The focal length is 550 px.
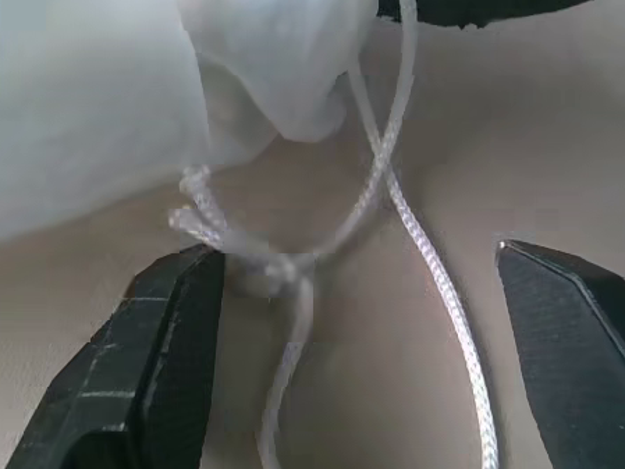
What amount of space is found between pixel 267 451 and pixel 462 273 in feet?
0.175

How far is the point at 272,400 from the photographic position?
9.4 cm

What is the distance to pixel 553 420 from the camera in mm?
81

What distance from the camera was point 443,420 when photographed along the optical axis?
0.320ft

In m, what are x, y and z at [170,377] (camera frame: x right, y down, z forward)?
(-0.017, 0.017, 0.067)

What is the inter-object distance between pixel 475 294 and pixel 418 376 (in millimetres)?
22

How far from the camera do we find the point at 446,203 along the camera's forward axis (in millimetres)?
122

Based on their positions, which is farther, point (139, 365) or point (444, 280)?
point (444, 280)

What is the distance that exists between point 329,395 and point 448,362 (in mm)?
25

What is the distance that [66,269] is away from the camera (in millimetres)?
93

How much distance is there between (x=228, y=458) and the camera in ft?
0.289

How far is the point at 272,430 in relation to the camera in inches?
3.58

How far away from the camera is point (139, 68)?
0.072 meters

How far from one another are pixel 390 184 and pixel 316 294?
0.032 m

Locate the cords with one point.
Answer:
[440, 274]

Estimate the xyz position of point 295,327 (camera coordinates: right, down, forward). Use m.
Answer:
(-0.003, 0.017, 0.101)

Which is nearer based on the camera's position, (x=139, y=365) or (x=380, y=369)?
(x=139, y=365)

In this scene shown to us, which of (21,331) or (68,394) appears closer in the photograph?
(68,394)
